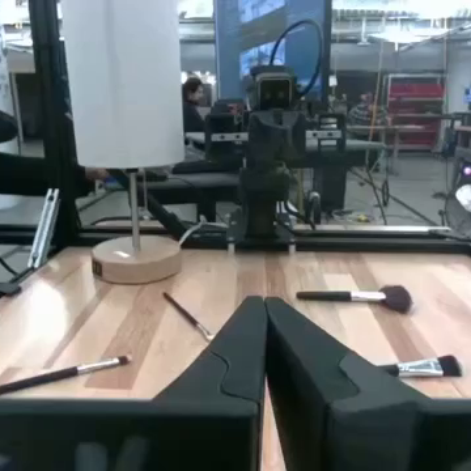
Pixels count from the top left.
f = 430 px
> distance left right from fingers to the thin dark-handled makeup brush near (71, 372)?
6.2 in to the left
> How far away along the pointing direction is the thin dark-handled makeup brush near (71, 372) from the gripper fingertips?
around 9.6 in
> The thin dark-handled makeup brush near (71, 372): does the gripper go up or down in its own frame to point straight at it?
down
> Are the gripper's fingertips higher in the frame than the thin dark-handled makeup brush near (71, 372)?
yes
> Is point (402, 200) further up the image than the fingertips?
yes
